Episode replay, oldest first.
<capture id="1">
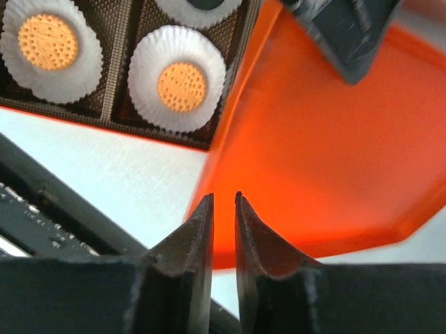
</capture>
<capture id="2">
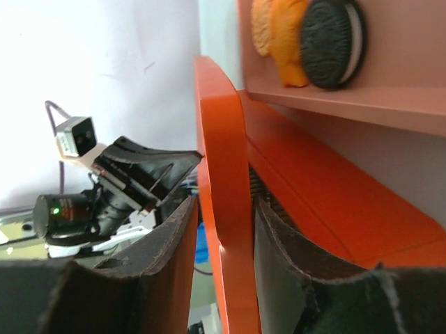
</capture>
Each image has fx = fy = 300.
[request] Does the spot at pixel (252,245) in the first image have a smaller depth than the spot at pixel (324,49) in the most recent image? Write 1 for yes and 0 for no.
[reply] 1
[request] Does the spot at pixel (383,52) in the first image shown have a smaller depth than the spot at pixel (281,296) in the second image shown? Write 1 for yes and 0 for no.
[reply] 0
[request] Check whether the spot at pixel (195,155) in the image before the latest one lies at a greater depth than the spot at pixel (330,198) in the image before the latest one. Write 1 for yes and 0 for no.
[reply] 1
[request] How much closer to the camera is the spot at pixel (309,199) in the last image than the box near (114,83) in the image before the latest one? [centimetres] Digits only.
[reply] 10.2
